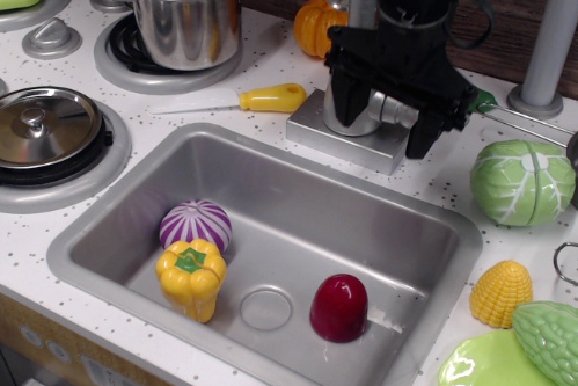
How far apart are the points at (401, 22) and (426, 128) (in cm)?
7.7
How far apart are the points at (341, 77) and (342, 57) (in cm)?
1.2
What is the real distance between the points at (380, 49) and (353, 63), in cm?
3.5
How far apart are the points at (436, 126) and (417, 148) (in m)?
0.030
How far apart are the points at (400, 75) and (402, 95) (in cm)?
2.3
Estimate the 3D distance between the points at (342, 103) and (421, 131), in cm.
5.9
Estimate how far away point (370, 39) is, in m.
0.438
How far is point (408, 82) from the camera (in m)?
0.420
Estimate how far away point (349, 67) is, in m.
0.446
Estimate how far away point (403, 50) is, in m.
0.402
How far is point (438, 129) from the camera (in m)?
0.430
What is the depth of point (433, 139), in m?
0.439
